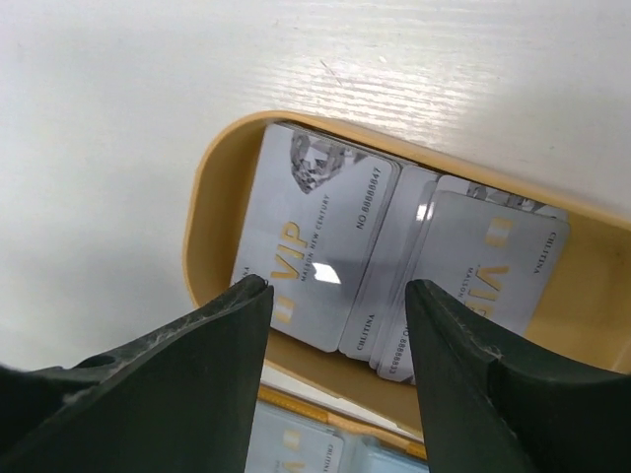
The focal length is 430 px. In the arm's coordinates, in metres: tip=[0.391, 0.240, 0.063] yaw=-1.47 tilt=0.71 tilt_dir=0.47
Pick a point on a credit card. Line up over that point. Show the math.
Credit card: pixel (369, 310)
Going straight down, the gripper lands at: (356, 266)
Error right in the picture ≈ 0.006 m
Error up in the picture ≈ -0.020 m
Picture right, in the arm's axes = (cos(yaw), sin(yaw)) = (cos(-1.47), sin(-1.47)) = (0.101, -0.995)
Picture up, in the arm's axes = (-sin(yaw), cos(yaw)) = (0.995, 0.101)
Move = error right × picture right + error up × picture up = 0.006 × (0.101, -0.995) + (-0.020) × (0.995, 0.101) = (-0.019, -0.008) m
New position = tip + move = (0.391, 0.240) + (-0.019, -0.008) = (0.372, 0.232) m
Length of the move = √((-0.019)² + (-0.008)²) = 0.021 m
Lined up before moving (within 0.02 m)? 0.021 ≥ 0.02, so no
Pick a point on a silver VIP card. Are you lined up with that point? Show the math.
Silver VIP card: pixel (321, 187)
Going straight down, the gripper lands at: (356, 266)
Error right in the picture ≈ -0.014 m
Error up in the picture ≈ 0.032 m
Picture right, in the arm's axes = (cos(yaw), sin(yaw)) = (cos(-1.47), sin(-1.47)) = (0.101, -0.995)
Picture up, in the arm's axes = (-sin(yaw), cos(yaw)) = (0.995, 0.101)
Move = error right × picture right + error up × picture up = -0.014 × (0.101, -0.995) + 0.032 × (0.995, 0.101) = (0.030, 0.017) m
New position = tip + move = (0.391, 0.240) + (0.030, 0.017) = (0.421, 0.257) m
Length of the move = √(0.030² + 0.017²) = 0.034 m
Lined up (within 0.02 m)? 0.034 ≥ 0.02, so no
